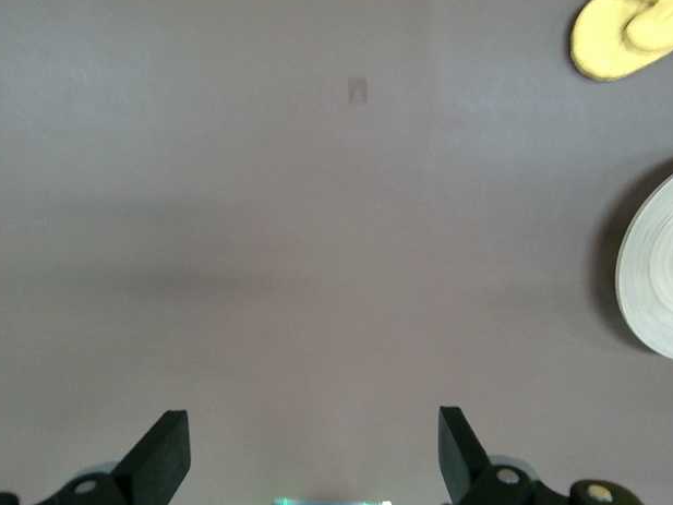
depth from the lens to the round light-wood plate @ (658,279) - 57.1 cm
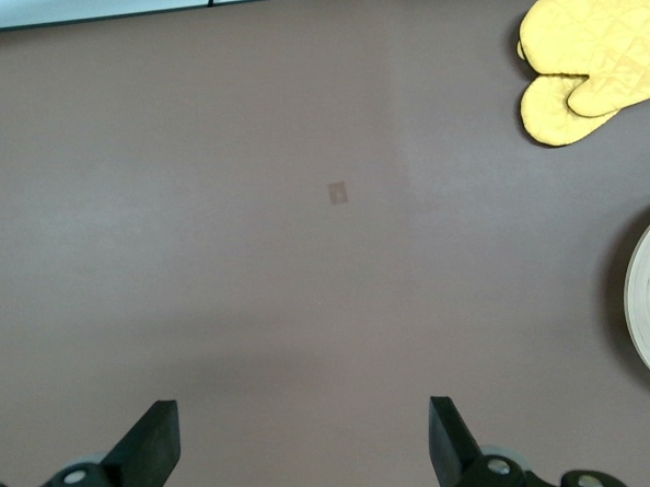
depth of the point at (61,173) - 62.4 cm
